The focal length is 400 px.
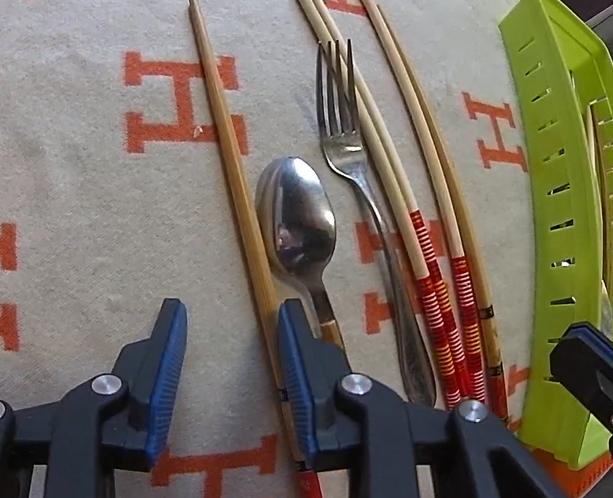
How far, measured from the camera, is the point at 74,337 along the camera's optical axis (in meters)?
0.113

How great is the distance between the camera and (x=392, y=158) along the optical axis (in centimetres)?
16.4

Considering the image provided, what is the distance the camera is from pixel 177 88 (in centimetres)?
13.7

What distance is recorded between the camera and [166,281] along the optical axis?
128 millimetres

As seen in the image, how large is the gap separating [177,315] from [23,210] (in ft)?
0.220

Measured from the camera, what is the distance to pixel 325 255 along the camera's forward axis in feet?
0.466

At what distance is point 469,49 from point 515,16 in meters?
0.062

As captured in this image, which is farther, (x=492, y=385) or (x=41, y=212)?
(x=492, y=385)

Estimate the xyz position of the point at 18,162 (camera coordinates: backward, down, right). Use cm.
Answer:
(-11.1, -2.9, -10.2)

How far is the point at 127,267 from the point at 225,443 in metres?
0.072

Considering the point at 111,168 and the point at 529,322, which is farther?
the point at 529,322

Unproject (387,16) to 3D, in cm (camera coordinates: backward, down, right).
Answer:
(-18.7, -12.5, 5.0)

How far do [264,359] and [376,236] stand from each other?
2.64 inches

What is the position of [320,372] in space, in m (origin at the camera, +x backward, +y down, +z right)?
(-0.088, 0.028, 0.004)

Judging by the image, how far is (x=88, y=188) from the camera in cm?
12.1

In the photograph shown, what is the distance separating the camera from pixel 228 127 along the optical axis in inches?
5.52

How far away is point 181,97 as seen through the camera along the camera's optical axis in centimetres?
13.8

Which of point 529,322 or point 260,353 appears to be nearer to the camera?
point 260,353

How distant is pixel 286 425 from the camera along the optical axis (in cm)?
13.7

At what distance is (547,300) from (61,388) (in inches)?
9.14

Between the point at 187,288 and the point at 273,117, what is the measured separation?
0.246 feet
